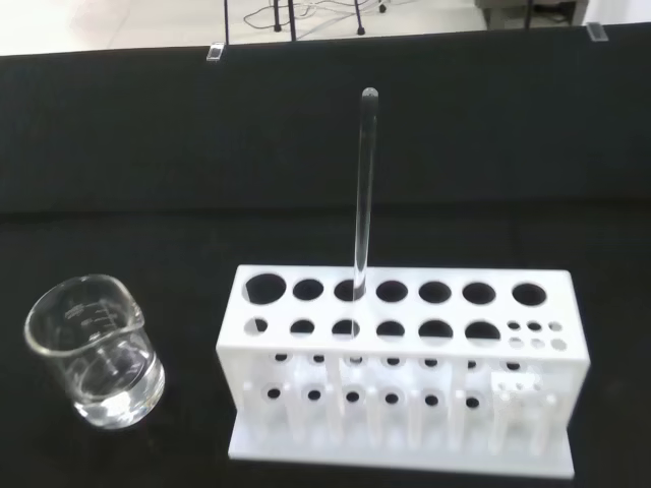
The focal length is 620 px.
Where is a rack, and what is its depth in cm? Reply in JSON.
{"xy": [407, 346], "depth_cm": 38.2}
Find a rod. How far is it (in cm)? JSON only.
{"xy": [363, 193], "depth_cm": 34.4}
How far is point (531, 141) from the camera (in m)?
0.658
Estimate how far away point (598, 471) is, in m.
0.410
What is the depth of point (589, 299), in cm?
50.9
